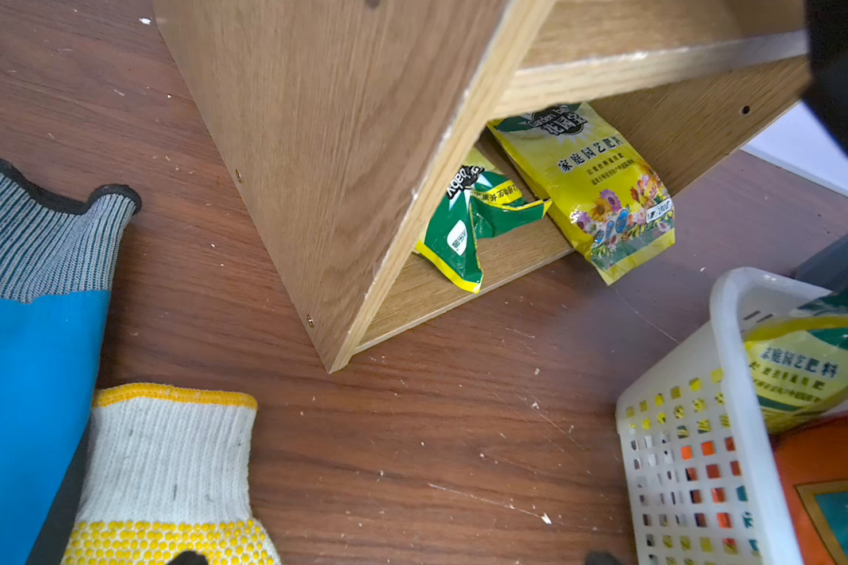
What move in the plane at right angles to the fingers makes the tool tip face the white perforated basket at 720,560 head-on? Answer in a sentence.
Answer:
To point right at the white perforated basket, I need to shift 0.156 m right and 0.083 m down.
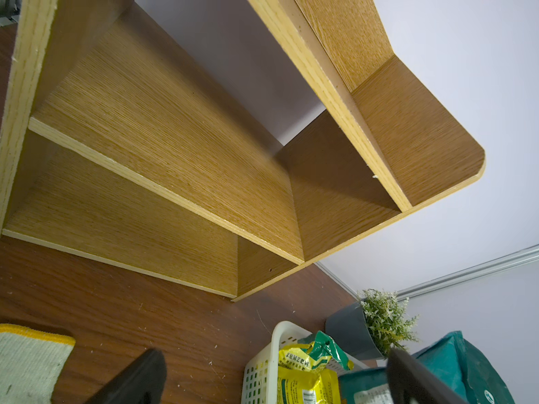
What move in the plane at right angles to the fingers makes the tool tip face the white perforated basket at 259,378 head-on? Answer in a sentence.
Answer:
To point right at the white perforated basket, I need to shift 0.017 m left and 0.241 m down.
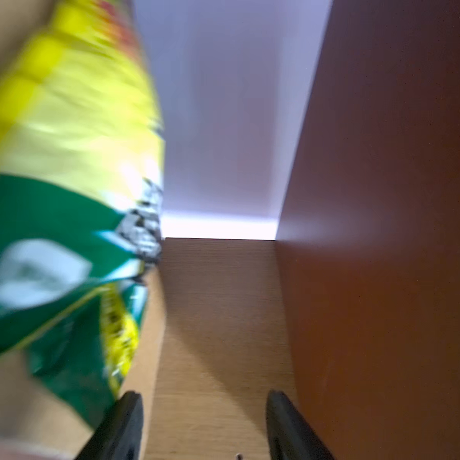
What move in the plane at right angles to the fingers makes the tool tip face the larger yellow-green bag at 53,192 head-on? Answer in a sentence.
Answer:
To point right at the larger yellow-green bag, I need to shift 0.035 m left and 0.071 m up.
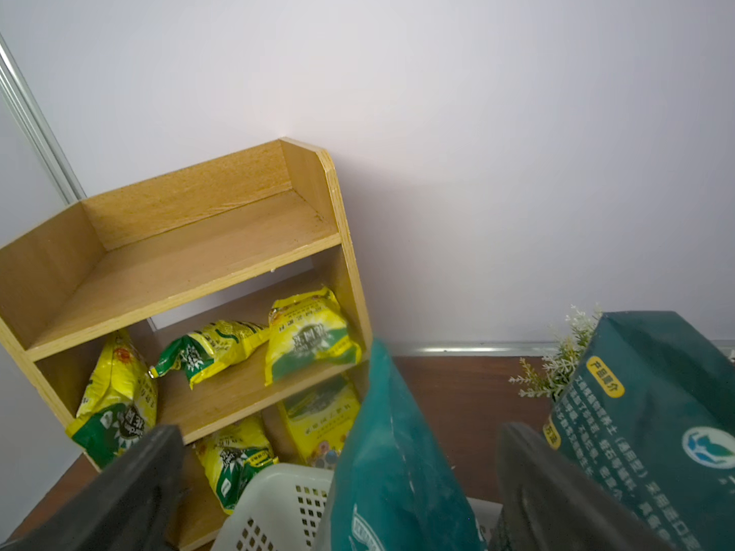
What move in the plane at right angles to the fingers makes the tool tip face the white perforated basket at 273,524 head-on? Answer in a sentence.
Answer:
To point right at the white perforated basket at 273,524, I need to shift 0.053 m left and 0.344 m down.
